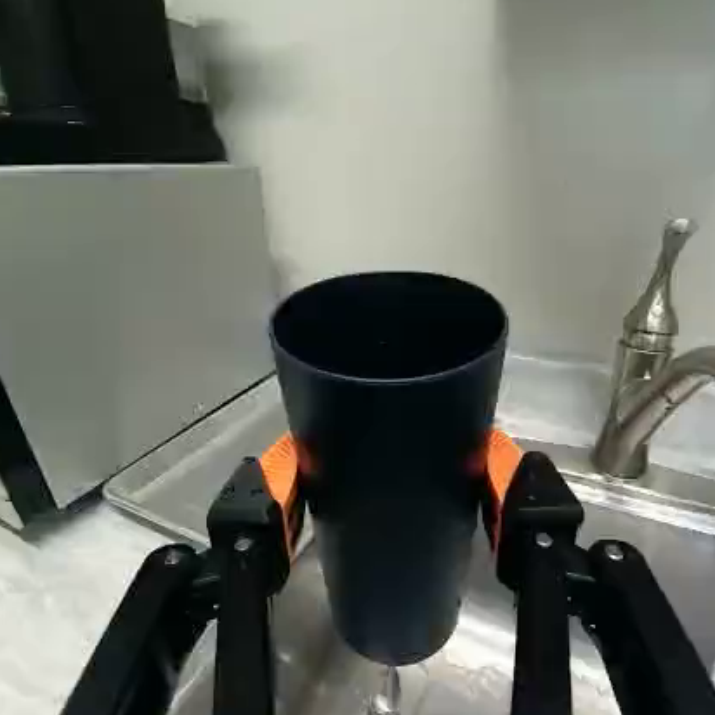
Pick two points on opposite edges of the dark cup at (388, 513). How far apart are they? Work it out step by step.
True size ≈ 16.6 cm
Endpoints: (388, 273), (388, 663)
Size in pixels = 663 - 273 = 390 px
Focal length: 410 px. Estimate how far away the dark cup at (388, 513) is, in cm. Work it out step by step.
Depth = focal length · true size / size in pixels = 410 · 16.6 / 390 = 17.5 cm
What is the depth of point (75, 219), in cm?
34.9
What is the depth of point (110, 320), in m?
0.392
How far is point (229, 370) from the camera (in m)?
0.551
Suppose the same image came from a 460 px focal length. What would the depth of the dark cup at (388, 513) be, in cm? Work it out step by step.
Depth = focal length · true size / size in pixels = 460 · 16.6 / 390 = 19.6 cm
